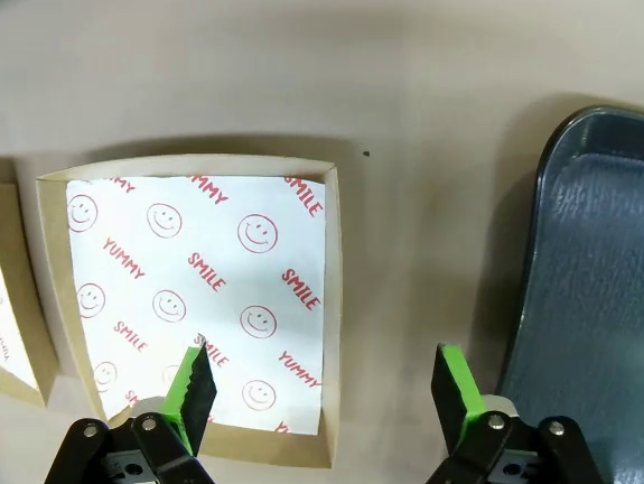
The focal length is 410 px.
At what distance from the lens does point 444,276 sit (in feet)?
0.558

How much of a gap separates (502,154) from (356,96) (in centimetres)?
6.3

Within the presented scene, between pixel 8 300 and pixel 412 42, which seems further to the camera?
pixel 8 300

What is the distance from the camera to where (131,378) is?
0.204m

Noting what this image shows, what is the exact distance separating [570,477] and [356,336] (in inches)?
4.88

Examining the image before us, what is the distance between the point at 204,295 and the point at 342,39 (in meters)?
0.127

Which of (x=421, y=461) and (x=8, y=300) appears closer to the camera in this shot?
(x=8, y=300)

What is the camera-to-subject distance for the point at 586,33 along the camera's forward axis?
5.10 inches

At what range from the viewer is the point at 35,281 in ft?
0.657

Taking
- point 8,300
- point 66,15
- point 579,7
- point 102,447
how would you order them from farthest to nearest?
1. point 8,300
2. point 66,15
3. point 579,7
4. point 102,447

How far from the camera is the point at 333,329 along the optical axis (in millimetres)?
178

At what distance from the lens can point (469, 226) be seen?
0.162 m

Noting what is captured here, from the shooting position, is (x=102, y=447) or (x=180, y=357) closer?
(x=102, y=447)

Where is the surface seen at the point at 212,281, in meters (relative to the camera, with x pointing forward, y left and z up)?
(0.181, 0.050, -0.018)

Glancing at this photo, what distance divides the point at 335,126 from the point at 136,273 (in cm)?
11.8

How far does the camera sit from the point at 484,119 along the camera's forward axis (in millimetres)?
148

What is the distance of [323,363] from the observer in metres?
0.187

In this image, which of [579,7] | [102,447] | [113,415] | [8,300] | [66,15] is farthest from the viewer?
[113,415]

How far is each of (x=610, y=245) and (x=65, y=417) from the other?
354 mm

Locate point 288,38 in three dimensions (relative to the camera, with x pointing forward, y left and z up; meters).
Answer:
(0.147, 0.013, 0.080)

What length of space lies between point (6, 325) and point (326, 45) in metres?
0.264

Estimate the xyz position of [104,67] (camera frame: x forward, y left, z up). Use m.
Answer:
(0.157, 0.100, 0.080)

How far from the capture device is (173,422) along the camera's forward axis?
97mm
